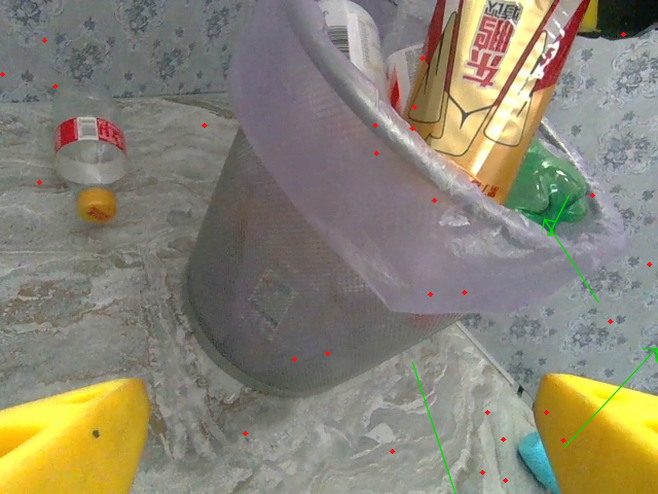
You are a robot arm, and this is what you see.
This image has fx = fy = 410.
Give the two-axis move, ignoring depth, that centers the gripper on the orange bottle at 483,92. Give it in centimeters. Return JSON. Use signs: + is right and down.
{"right_cm": 6.7, "down_cm": -5.6}
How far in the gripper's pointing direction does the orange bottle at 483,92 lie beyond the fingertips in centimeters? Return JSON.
{"value_cm": 13.2}
